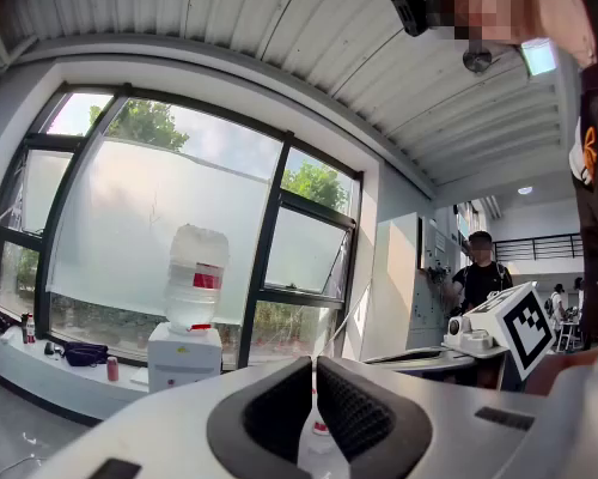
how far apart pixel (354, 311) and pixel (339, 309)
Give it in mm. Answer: 175 millimetres.
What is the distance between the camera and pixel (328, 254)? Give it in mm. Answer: 1762 millimetres.
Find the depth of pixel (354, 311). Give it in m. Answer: 1.552 metres.
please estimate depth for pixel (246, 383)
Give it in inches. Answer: 2.6 inches.
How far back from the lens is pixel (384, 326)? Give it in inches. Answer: 47.9 inches.
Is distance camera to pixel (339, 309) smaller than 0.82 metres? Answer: No.
